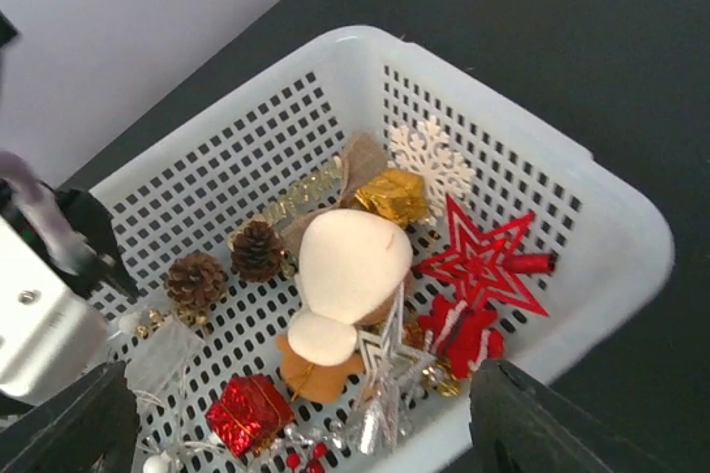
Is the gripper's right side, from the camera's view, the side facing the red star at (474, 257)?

yes

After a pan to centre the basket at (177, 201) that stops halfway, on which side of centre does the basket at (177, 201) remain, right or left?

left

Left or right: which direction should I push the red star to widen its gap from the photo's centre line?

right

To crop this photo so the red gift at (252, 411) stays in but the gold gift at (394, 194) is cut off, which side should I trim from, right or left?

right

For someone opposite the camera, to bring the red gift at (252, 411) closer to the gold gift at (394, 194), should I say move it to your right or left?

left

